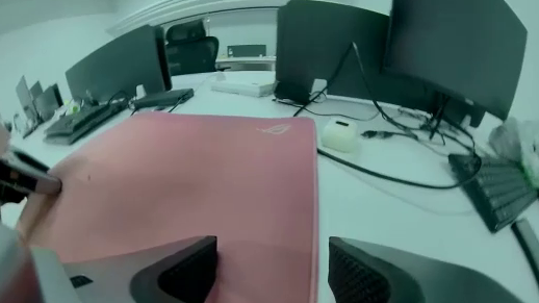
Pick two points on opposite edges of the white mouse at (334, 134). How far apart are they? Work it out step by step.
Physical size ~ 5.4 cm
Endpoints: (321, 132), (358, 138)
Size in pixels = sqrt((358 - 321)**2 + (138 - 132)**2) = 37 px
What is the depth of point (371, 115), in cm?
34.4
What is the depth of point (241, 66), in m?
2.630
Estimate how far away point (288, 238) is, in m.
0.116
